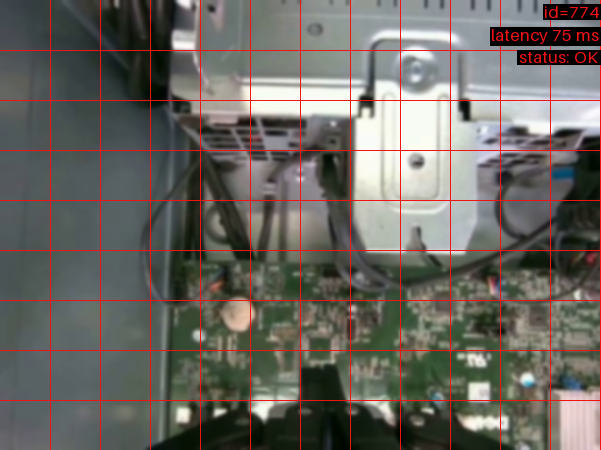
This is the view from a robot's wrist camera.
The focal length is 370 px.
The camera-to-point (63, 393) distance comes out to 4.6 inches.
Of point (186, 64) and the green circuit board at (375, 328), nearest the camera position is point (186, 64).
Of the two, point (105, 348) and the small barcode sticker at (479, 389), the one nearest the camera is point (105, 348).
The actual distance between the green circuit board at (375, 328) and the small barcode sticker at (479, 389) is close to 2.9 inches.
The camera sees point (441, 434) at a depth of 3.8 inches.
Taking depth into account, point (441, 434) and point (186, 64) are 6.0 inches apart.
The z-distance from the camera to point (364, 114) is 5.8 inches.
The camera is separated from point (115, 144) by 5.9 inches.
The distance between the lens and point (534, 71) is 5.8 inches.
